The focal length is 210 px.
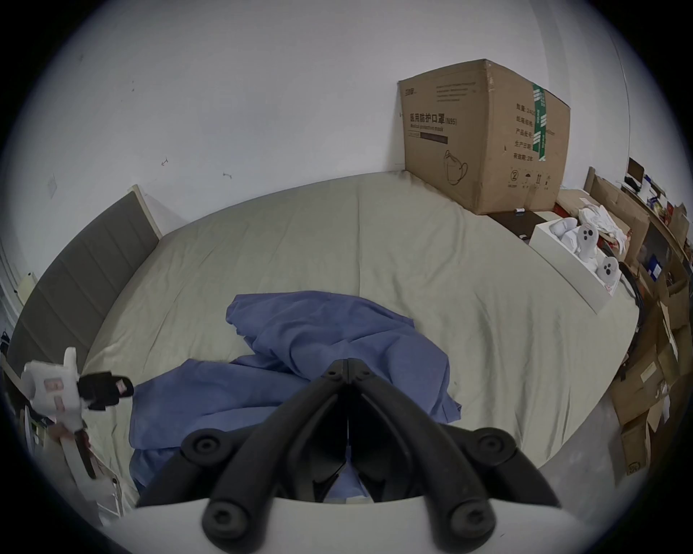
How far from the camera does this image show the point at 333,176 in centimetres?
97.0

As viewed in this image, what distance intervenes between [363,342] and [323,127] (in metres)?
0.969

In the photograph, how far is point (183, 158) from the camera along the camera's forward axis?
0.707 m

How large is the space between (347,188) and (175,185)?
36.91 inches

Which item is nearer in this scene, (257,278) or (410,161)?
(257,278)

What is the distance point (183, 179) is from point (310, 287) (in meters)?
1.030

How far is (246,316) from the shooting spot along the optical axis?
1.081ft

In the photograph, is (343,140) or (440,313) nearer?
(440,313)

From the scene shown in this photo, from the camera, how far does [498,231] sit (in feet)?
1.554

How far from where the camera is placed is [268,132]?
75.9cm

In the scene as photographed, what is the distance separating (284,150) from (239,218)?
0.404 metres

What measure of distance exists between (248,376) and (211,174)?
1035mm

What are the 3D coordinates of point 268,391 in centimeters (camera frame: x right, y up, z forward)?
(-10.2, -14.9, 22.9)

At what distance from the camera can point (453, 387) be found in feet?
0.737

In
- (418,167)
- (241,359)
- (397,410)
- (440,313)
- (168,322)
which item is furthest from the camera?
(418,167)

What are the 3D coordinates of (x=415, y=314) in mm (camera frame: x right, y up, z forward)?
(114, -61, 321)

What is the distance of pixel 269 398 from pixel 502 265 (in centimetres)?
51.0

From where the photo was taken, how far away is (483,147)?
0.423 metres

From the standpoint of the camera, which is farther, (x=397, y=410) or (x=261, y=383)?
(x=261, y=383)

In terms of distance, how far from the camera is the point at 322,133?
0.817m

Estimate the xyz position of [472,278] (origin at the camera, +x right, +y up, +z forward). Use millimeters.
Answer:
(252, -2, 360)

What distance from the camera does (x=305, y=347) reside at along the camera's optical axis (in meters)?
0.254

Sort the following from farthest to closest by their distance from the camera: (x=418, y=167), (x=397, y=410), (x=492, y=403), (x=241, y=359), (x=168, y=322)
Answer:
(x=418, y=167), (x=168, y=322), (x=241, y=359), (x=492, y=403), (x=397, y=410)
